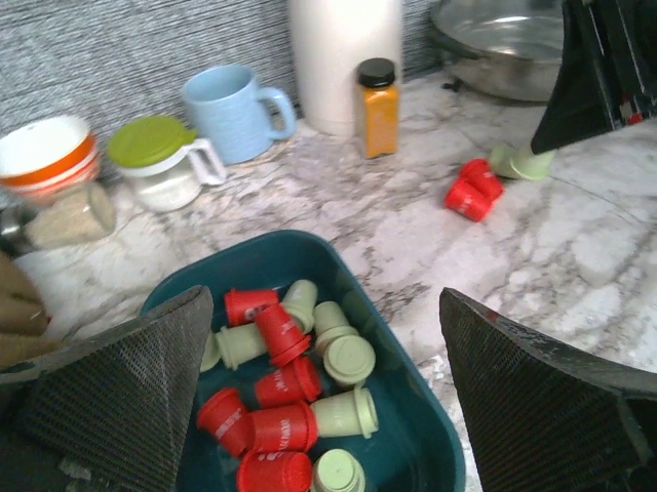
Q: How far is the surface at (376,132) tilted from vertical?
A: 1 degree
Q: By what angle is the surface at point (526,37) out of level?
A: 29 degrees
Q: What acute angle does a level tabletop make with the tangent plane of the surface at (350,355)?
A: 8 degrees
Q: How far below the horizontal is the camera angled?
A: 50 degrees
